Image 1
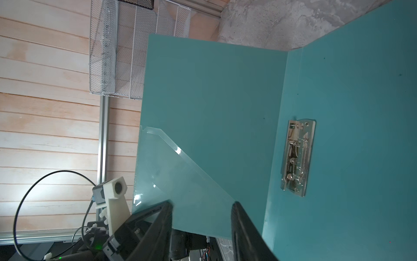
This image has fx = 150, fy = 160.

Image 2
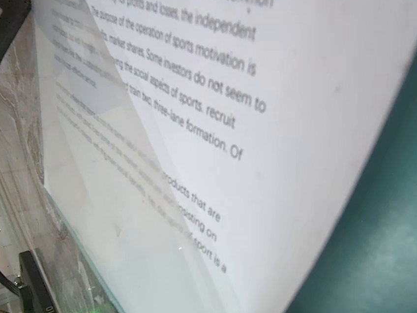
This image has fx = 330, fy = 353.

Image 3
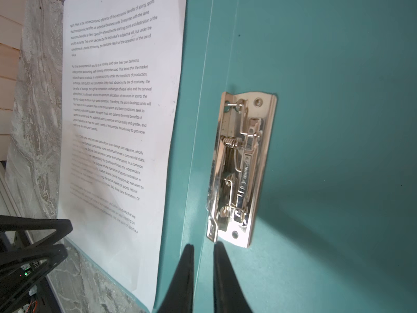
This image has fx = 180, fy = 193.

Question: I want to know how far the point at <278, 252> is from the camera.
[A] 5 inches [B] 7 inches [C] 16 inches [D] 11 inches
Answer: A

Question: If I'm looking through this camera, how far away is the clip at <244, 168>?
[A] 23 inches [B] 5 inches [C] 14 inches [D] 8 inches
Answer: B

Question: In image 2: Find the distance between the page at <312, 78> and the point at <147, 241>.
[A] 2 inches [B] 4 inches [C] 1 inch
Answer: B

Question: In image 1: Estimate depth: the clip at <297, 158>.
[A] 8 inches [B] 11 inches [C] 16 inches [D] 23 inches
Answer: A

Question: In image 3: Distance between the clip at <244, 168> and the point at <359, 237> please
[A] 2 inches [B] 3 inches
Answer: B

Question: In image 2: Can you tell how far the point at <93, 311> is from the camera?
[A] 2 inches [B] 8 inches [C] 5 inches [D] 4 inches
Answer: B

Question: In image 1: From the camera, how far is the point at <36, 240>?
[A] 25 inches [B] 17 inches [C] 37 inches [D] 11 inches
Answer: A

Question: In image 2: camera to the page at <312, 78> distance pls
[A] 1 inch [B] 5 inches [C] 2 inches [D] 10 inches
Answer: C

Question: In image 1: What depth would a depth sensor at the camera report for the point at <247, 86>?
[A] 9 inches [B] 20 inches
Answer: A

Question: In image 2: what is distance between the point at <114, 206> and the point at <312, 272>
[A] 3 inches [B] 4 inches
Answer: B

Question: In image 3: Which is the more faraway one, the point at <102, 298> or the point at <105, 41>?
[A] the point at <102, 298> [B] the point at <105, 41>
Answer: A

